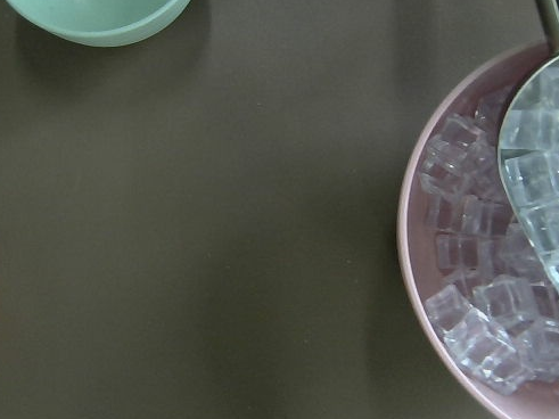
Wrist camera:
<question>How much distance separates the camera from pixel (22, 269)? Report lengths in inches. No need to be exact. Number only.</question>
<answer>13</answer>
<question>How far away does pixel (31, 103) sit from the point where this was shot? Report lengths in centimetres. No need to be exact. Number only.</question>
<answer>35</answer>
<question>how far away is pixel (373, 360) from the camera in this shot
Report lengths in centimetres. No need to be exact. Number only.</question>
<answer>34</answer>
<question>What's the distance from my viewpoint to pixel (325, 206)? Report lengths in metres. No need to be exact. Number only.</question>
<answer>0.35</answer>
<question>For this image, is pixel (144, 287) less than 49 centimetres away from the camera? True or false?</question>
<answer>true</answer>
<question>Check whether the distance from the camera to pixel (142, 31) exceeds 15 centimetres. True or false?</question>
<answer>true</answer>
